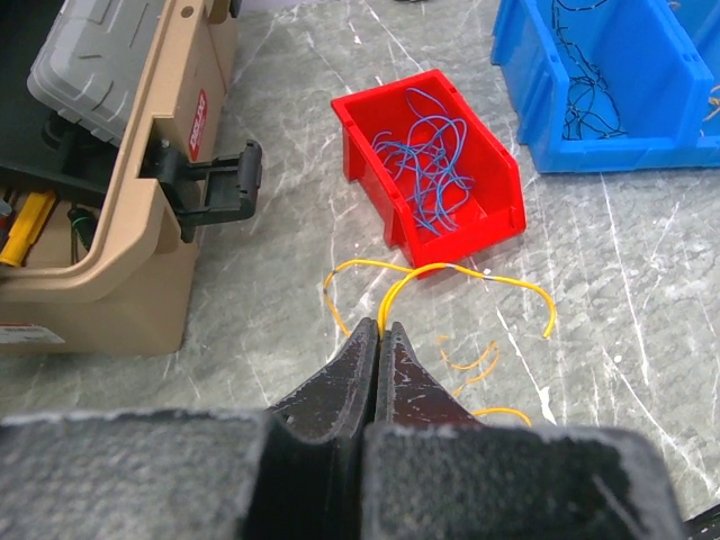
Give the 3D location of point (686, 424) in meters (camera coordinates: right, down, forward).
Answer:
(0.281, 0.133, 0.390)

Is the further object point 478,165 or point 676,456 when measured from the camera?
point 478,165

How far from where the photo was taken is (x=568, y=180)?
1.694 feet

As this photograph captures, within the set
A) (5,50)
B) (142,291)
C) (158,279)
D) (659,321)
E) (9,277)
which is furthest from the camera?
(5,50)

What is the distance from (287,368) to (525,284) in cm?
23.4

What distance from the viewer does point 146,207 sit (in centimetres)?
28.0

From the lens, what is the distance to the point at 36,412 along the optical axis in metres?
0.40

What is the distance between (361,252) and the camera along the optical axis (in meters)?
0.47

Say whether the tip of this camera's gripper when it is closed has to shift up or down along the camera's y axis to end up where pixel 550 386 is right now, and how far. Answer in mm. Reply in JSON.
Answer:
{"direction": "down", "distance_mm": 83}

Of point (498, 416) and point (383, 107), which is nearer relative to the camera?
point (498, 416)

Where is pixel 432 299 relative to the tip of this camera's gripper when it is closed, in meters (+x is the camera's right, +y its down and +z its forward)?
(0.060, 0.009, 0.297)

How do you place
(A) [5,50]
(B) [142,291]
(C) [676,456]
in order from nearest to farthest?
(B) [142,291]
(C) [676,456]
(A) [5,50]

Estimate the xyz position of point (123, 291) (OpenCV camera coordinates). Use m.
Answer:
(-0.141, 0.013, 0.304)

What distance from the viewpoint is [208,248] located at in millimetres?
470

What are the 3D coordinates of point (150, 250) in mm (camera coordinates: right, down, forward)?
(-116, -11, 283)

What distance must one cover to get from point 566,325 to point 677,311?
0.384 feet

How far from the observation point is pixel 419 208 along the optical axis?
479mm

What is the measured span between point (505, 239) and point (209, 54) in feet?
1.10

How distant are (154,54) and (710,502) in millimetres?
532

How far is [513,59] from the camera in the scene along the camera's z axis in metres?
0.55

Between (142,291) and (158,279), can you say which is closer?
(142,291)

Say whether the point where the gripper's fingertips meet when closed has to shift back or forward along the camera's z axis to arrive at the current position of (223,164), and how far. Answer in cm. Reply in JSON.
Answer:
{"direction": "forward", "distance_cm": 20.0}

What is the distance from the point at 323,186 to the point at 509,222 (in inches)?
7.55

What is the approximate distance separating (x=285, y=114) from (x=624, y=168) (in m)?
0.38

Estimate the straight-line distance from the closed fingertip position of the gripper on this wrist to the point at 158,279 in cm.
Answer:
25.1

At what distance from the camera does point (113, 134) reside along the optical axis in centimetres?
41.8

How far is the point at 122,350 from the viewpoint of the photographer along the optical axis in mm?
393
